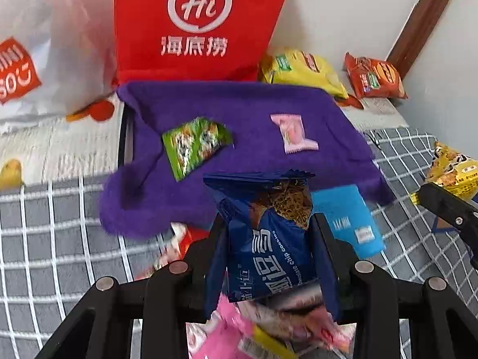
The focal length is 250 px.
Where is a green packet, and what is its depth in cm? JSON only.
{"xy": [195, 145], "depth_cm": 28.4}
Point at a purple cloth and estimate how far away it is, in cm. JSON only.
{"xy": [242, 117], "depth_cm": 37.9}
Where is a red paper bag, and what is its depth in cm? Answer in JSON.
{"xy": [201, 3], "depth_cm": 27.3}
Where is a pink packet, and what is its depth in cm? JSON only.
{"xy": [293, 133], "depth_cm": 35.6}
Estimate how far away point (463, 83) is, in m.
0.492
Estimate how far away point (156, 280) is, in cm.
6.5
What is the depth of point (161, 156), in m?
0.293
